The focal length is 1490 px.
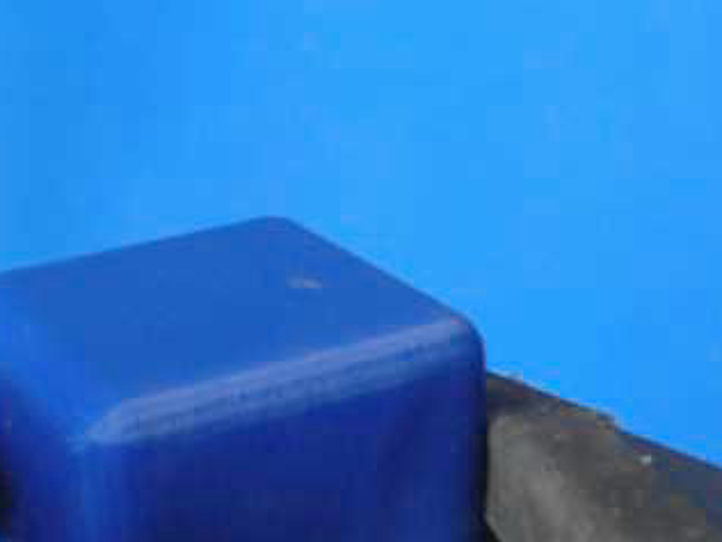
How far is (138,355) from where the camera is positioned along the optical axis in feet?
0.411

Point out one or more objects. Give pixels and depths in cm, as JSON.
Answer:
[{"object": "blue block", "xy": [231, 483], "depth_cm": 12.2}]

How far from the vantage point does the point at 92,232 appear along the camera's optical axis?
1.104 feet

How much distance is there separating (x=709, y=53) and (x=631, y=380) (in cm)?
8.9

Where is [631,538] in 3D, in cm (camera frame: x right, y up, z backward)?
(1.8, -1.8, -10.0)

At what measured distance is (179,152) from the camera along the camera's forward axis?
1.141 feet

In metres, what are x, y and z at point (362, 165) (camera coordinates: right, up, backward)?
(0.000, 0.025, -0.351)

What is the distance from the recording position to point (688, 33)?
0.375 m

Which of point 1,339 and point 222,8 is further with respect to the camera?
point 222,8

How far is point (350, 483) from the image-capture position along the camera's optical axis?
12.8cm

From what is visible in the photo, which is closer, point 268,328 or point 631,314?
point 268,328

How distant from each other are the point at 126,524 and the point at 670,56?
280mm

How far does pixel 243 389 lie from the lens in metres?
0.121

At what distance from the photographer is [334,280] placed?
141 mm

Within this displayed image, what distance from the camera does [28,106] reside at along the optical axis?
0.349 meters

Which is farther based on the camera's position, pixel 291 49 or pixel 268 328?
pixel 291 49

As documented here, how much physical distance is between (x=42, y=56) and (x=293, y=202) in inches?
2.81

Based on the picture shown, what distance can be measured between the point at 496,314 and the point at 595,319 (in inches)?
0.87
